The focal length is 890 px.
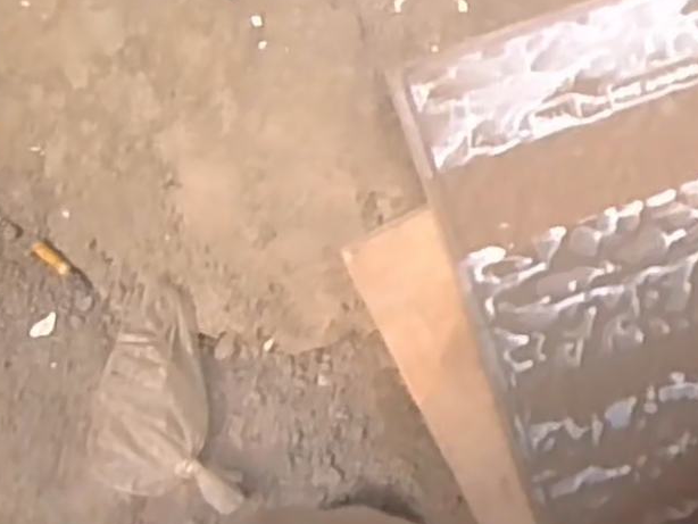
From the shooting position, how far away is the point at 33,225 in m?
0.555

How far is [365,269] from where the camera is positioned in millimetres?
425

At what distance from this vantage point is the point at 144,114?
0.513m

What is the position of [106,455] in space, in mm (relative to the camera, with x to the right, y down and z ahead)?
(-149, 118, 542)

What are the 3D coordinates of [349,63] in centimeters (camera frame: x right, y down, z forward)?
(0.0, -10.6, 46.9)

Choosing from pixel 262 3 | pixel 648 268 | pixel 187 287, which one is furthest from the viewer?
pixel 187 287

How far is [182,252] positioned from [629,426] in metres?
0.256

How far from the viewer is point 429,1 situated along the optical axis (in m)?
0.479

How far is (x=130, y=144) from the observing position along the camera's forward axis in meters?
0.519

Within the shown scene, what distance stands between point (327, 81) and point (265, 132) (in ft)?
0.147

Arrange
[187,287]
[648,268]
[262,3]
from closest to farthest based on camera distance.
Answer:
[648,268]
[262,3]
[187,287]

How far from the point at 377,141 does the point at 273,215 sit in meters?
0.077

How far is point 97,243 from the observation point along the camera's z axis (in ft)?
1.791

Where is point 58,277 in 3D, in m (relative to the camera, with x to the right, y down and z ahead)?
(-0.184, 0.011, 0.546)

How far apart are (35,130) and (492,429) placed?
330 millimetres

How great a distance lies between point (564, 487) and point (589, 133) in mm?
166

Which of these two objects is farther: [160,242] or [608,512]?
[160,242]

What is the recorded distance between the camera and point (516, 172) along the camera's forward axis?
1.377 ft

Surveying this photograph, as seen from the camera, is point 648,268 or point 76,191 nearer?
point 648,268

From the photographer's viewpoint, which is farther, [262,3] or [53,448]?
[53,448]

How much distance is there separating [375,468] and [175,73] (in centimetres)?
25.7

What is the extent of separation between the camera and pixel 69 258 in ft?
1.793

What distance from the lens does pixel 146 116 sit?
0.512 m
